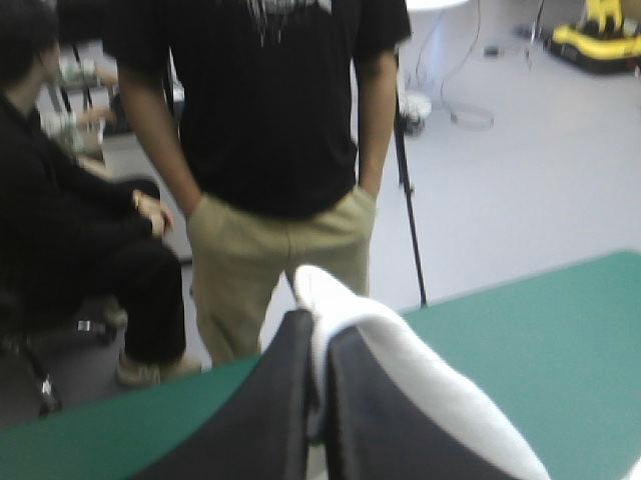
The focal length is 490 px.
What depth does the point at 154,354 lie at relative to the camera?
1515 millimetres

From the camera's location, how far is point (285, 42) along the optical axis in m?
0.76

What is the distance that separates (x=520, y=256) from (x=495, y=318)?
1553 millimetres

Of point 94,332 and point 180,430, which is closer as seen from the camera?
point 180,430

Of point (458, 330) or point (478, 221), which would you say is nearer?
point (458, 330)

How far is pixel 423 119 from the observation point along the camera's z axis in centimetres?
322.1

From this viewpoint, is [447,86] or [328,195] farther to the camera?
[447,86]

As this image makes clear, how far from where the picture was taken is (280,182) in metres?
0.88

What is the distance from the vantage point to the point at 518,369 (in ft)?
2.24

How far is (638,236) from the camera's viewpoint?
227.9 centimetres

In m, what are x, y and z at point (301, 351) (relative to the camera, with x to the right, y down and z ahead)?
(-0.003, 0.026, 0.095)

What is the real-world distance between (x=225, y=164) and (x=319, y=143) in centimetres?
16.8

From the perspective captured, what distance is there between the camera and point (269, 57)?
76.0cm

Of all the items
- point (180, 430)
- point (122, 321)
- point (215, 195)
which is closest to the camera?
point (180, 430)

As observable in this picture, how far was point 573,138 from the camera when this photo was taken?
3.04m

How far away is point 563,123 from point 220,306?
9.576ft

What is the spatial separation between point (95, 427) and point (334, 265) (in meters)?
0.51

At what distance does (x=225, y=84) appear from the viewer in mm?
779

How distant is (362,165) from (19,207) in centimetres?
70.2

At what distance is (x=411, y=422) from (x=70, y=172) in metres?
1.33

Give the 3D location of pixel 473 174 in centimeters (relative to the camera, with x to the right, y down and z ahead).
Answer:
(86.8, -22.7, 275.2)

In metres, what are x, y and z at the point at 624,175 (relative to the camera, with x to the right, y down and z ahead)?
(1.656, -0.215, 2.694)

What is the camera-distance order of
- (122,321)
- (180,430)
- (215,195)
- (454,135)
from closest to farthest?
1. (180,430)
2. (215,195)
3. (122,321)
4. (454,135)
